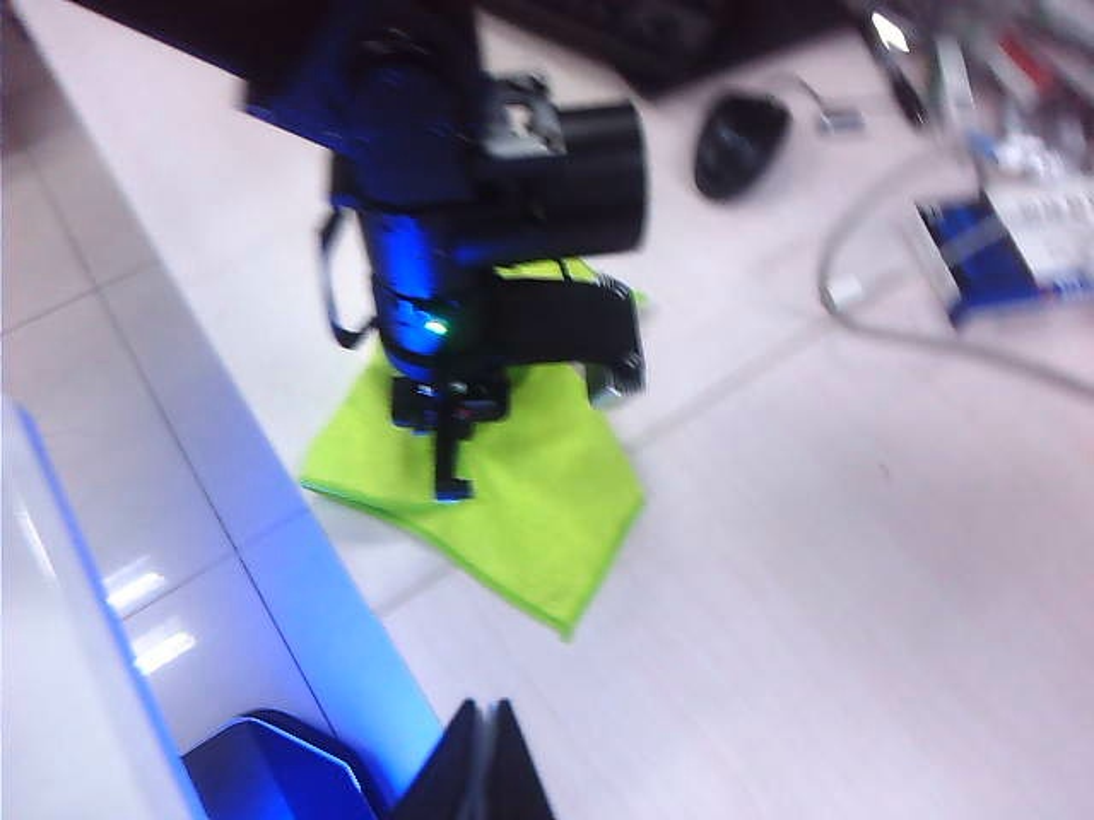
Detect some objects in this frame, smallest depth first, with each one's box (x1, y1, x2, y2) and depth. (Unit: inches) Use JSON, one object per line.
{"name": "black computer mouse", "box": [694, 92, 791, 200], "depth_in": 21.7}
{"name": "black pen", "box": [860, 12, 928, 128], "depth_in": 24.2}

